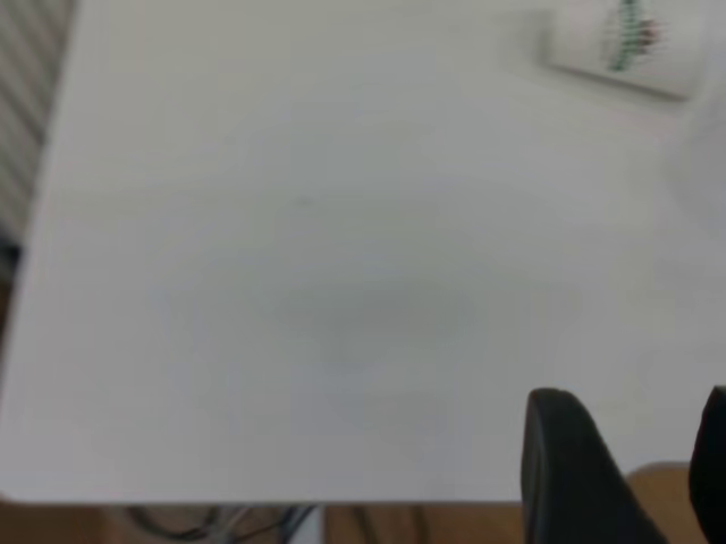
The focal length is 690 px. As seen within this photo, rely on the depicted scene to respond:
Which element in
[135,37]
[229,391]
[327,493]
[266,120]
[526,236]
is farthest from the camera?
[135,37]

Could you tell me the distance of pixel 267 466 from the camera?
474 mm

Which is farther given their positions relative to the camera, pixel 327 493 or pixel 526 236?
pixel 526 236

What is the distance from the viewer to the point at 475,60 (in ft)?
2.041

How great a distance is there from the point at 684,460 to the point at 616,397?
5.8 cm

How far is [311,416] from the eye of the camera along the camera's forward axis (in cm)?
48.7

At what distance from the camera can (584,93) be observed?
1.977 ft

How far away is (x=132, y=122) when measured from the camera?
0.602 metres

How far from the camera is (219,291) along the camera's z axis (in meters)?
0.531

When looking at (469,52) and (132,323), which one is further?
(469,52)

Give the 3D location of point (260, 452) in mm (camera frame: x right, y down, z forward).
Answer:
(-76, 119, 478)

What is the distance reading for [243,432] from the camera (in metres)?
0.484

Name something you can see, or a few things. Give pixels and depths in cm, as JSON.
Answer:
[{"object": "cup", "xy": [624, 45], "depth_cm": 61.7}]

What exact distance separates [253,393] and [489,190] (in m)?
0.246

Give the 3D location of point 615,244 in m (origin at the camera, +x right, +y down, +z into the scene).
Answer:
(0.188, -0.028, 0.538)

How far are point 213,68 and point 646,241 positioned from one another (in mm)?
397

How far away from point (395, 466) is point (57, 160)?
1.242 ft

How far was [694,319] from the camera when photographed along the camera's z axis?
1.669 feet
